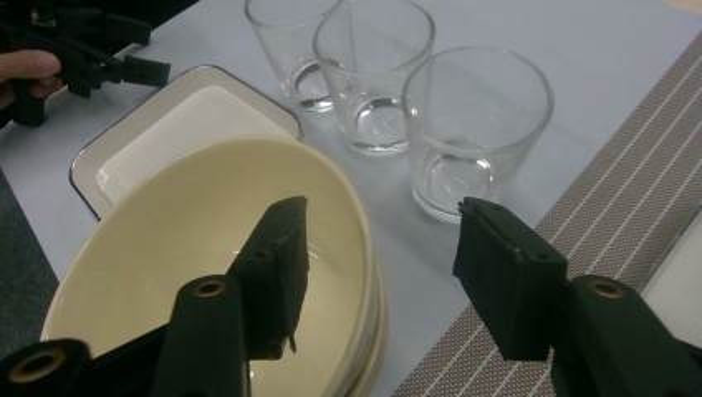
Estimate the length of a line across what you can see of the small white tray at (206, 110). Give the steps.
Real size ≈ 16.5 cm
Edges: (69, 173), (264, 97)
Apparent size = √((264 - 69)² + (173 - 97)²) = 209 px
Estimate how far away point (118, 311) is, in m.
0.155
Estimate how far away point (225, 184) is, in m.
0.164
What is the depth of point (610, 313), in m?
0.059
